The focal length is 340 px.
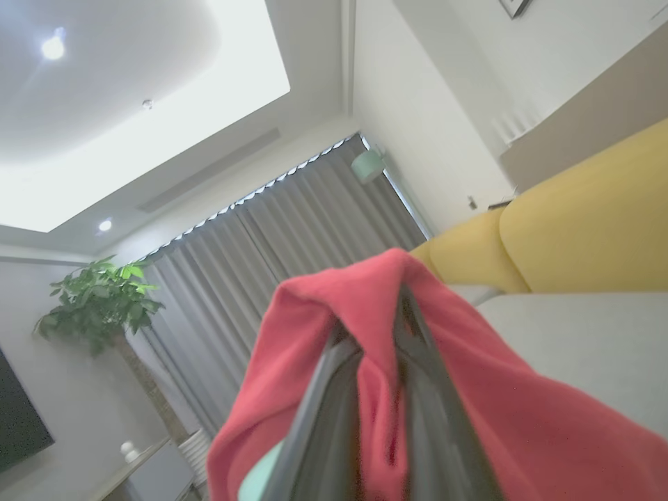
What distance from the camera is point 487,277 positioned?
175.9 centimetres

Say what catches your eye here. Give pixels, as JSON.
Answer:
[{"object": "red garment", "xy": [523, 417]}]

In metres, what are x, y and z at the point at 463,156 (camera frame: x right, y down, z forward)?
(0.773, -0.561, 1.974)

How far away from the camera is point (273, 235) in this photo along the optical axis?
365.8 cm

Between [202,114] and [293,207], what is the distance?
4.093 ft

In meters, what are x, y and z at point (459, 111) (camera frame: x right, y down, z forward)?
(0.669, -0.743, 1.772)

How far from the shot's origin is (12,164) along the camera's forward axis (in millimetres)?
2299

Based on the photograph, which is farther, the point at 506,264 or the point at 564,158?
the point at 506,264

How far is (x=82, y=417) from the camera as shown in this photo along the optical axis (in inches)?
94.61

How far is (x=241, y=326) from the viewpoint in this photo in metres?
3.551

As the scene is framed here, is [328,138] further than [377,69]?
Yes

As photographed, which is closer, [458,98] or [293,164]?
[458,98]

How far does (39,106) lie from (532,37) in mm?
2608

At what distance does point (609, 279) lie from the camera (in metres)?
0.924

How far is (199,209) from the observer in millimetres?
3652

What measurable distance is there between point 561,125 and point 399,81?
1268mm

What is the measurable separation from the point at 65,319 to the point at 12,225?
0.761 m

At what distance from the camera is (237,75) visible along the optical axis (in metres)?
2.546
